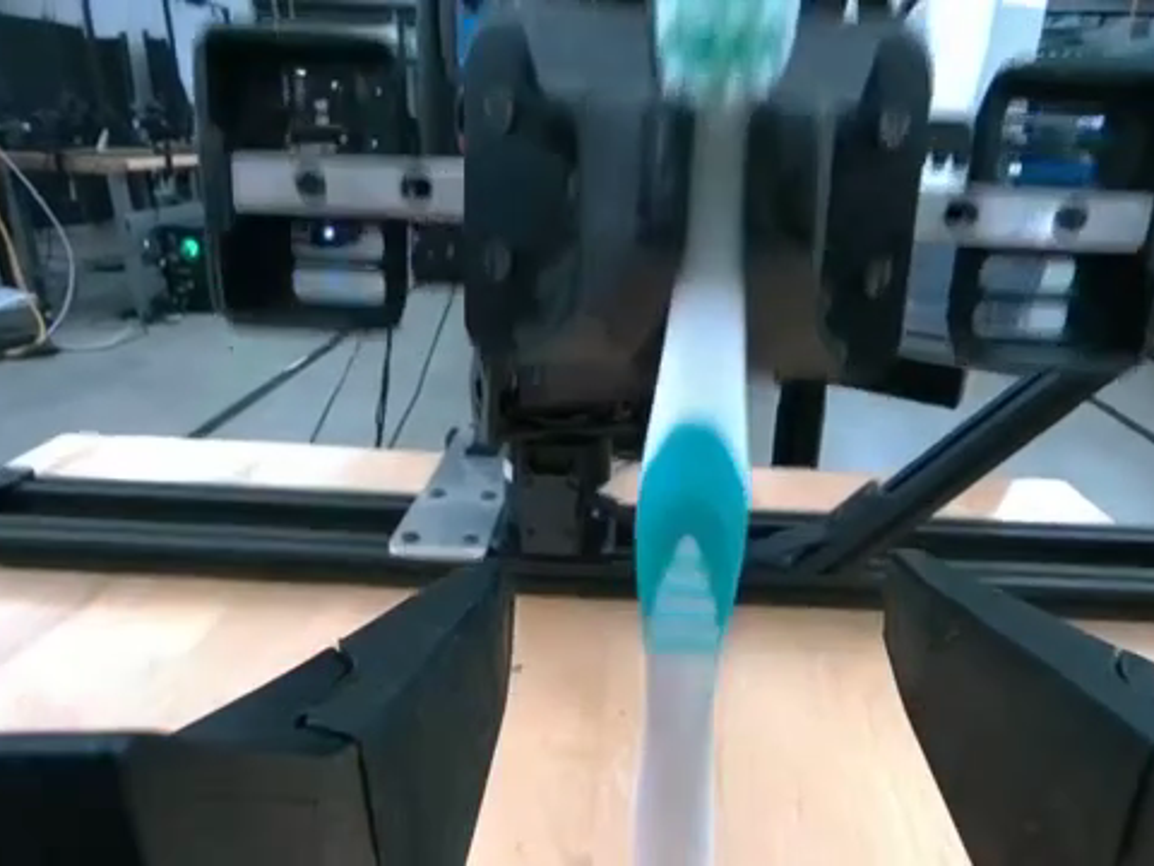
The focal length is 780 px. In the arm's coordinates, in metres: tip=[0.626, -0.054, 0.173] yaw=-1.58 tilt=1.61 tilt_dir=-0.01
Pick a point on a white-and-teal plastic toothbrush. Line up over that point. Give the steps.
White-and-teal plastic toothbrush: at (688, 482)
Going straight down, the gripper lands: below the image
Gap right in the image ≈ -0.004 m
Gap up in the image ≈ -0.017 m, ignoring height (the point only appears above the landing spot because of the viewpoint)
Image right, in the arm's axes = (cos(yaw), sin(yaw)) = (cos(-1.58), sin(-1.58)) = (-0.009, -1.000)
Image up, in the arm's axes = (-sin(yaw), cos(yaw)) = (1.000, -0.009)
Move = gap right × image right + gap up × image up = -0.004 × (-0.009, -1.000) + (-0.017) × (1.000, -0.009) = (-0.017, 0.004) m
Goal = tip + move = (0.626, -0.054) + (-0.017, 0.004) = (0.609, -0.050) m
Length of the move = √((-0.017)² + 0.004²) = 0.017 m
Already lined up (within 0.02 m)? 0.017 < 0.02, so yes
